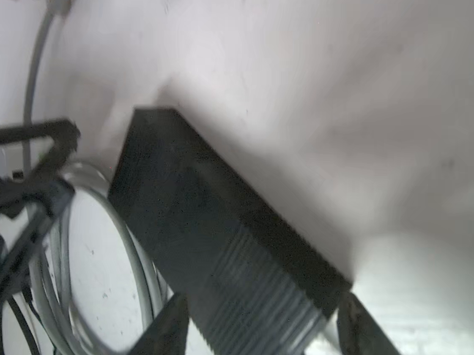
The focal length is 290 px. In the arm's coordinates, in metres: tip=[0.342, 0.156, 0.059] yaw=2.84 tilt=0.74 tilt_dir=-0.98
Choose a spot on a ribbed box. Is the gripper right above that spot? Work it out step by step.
Ribbed box: at (211, 211)
Spot straight below the gripper: (294, 278)
Gap right in the image ~ -0.042 m
Gap up in the image ~ 0.020 m
Image right, in the arm's axes = (cos(yaw), sin(yaw)) = (cos(2.84), sin(2.84)) = (-0.955, 0.297)
Image up, in the arm's axes = (-sin(yaw), cos(yaw)) = (-0.297, -0.955)
Move = gap right * image right + gap up * image up = -0.042 * (-0.955, 0.297) + 0.020 * (-0.297, -0.955) = (0.034, -0.032) m
Target = tip + move = (0.342, 0.156) + (0.034, -0.032) = (0.376, 0.124) m
Length of the move = sqrt(0.034**2 + (-0.032)**2) = 0.047 m
Lined up (within 0.02 m)? 0.047 >= 0.02, so no
